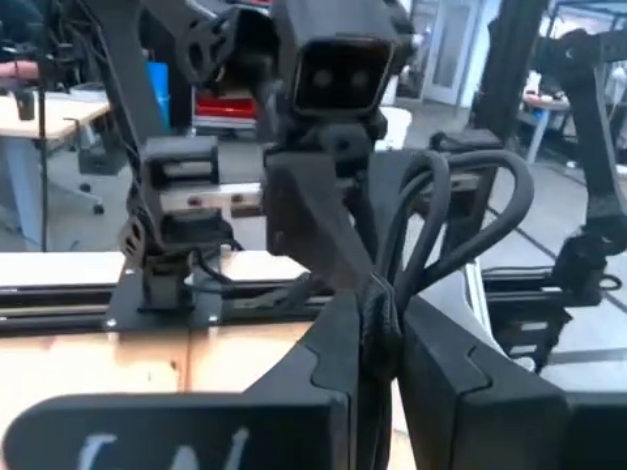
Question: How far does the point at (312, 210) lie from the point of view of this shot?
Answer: Around 0.182 metres

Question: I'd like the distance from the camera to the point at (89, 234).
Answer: Around 2.272 metres

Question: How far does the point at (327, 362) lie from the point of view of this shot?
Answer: Around 0.067 metres

